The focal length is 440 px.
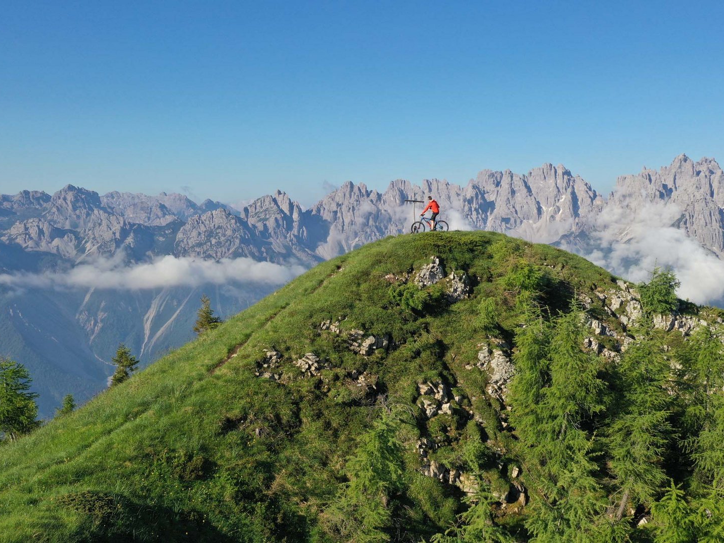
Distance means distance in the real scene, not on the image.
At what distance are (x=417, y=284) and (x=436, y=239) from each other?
330 inches

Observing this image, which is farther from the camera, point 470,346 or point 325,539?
point 470,346

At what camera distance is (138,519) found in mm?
23330

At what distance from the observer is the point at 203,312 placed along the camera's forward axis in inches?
2679

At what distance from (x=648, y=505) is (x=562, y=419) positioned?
690 cm

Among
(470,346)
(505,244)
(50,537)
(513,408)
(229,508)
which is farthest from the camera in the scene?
(505,244)

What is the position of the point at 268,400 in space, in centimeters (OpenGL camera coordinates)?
(-680, -971, -3372)

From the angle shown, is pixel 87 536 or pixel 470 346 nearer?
pixel 87 536

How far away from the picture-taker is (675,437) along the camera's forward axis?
2687 cm

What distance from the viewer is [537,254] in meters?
54.4

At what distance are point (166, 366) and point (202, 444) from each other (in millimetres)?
12182

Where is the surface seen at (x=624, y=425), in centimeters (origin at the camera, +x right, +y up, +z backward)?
(1622, -952, -2568)

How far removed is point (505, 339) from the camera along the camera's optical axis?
41.3 meters

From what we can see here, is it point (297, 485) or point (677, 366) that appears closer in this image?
point (297, 485)

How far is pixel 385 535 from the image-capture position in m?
23.7

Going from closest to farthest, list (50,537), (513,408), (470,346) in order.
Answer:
(50,537) < (513,408) < (470,346)

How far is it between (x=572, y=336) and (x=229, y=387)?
2507 centimetres

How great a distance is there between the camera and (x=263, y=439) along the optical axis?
31.0 m

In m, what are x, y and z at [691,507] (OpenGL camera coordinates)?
(17.79, -12.80, -22.14)

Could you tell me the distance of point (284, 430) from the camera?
105 ft

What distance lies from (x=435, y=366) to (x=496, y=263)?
58.1 ft

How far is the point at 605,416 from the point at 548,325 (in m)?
7.26

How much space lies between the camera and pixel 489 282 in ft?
158
